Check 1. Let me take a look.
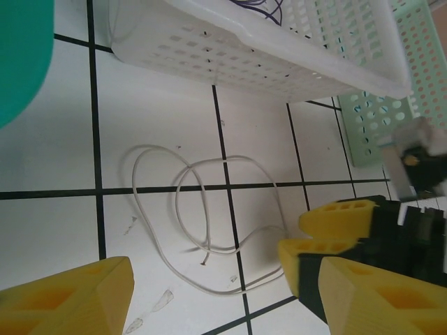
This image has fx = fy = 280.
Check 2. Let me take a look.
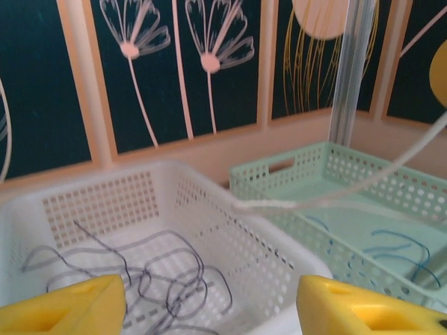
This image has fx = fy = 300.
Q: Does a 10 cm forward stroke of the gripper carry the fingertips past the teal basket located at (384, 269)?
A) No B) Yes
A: A
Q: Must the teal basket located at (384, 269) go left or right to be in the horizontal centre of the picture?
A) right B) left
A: B
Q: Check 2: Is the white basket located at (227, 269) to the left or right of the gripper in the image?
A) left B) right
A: B
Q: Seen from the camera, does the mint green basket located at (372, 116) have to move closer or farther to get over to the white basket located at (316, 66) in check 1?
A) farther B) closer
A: B
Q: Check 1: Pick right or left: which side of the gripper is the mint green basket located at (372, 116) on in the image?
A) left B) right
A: B
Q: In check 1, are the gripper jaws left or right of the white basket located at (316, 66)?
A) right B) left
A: B
